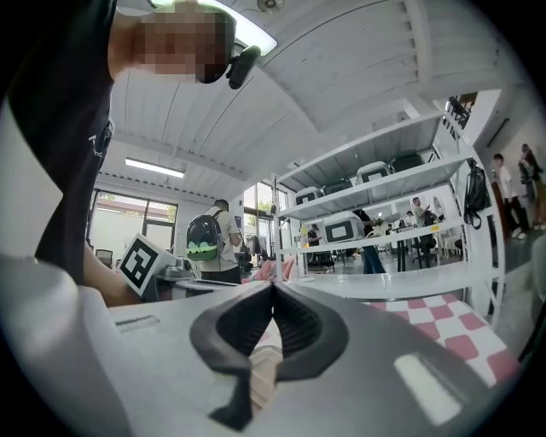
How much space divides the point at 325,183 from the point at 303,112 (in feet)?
3.673

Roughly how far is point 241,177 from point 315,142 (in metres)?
1.961

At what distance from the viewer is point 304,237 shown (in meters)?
1.380

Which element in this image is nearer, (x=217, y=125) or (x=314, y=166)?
(x=314, y=166)

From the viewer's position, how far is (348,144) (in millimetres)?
1101

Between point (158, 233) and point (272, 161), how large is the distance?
13.271ft

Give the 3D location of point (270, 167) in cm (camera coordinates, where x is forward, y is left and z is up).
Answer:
(285.2, 9.4, 114.3)

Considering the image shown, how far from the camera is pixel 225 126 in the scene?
6.117 ft

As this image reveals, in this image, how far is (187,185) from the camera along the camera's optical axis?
134.94 inches

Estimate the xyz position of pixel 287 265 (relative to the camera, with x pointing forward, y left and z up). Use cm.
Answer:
(223.0, -24.9, -87.2)

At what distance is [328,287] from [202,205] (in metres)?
4.519

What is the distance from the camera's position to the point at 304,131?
81.50 inches

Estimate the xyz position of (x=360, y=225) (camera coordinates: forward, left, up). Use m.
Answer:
(1.019, -0.765, -0.074)

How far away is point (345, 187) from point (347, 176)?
0.517 m

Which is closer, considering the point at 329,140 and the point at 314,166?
the point at 314,166

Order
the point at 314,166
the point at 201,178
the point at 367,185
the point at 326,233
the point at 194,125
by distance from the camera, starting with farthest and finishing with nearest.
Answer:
the point at 201,178
the point at 194,125
the point at 314,166
the point at 326,233
the point at 367,185

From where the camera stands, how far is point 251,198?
6.079m

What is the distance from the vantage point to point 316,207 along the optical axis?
1.424m

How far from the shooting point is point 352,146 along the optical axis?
107.6cm

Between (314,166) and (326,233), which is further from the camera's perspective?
(314,166)

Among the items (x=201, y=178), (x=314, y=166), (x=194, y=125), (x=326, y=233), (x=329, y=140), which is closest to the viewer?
(x=326, y=233)

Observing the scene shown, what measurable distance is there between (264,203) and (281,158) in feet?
13.157

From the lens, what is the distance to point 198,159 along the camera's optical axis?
2409mm
